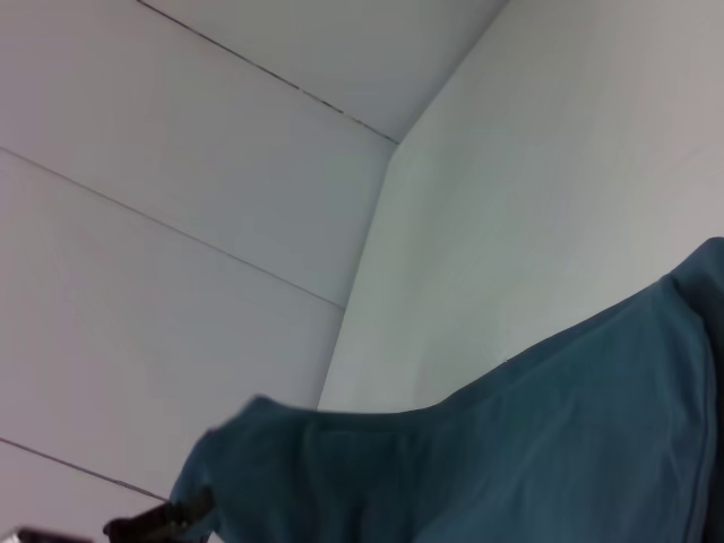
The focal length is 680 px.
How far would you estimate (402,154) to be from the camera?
128.7 cm

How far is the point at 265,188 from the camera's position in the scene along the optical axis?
120.3 cm

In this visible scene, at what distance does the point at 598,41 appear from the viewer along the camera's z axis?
26.62 inches

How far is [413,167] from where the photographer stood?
1.167 meters

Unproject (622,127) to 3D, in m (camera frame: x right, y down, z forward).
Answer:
(0.203, -0.118, 0.553)

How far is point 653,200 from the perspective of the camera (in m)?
0.467

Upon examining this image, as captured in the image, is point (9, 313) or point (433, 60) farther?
point (433, 60)

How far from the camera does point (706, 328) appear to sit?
0.363 metres

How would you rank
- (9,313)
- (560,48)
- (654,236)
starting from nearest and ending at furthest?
(654,236) → (560,48) → (9,313)

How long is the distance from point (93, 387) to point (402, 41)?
73.9 centimetres

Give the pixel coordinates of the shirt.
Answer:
(543, 442)

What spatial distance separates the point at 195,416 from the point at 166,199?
358mm

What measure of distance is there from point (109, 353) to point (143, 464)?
0.165 m

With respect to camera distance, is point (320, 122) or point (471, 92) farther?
point (320, 122)

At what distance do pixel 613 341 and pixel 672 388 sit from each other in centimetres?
6.7

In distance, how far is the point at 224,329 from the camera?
1.073 metres

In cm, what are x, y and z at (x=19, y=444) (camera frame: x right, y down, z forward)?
(-45.2, 22.0, 89.5)

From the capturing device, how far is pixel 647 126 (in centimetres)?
51.8
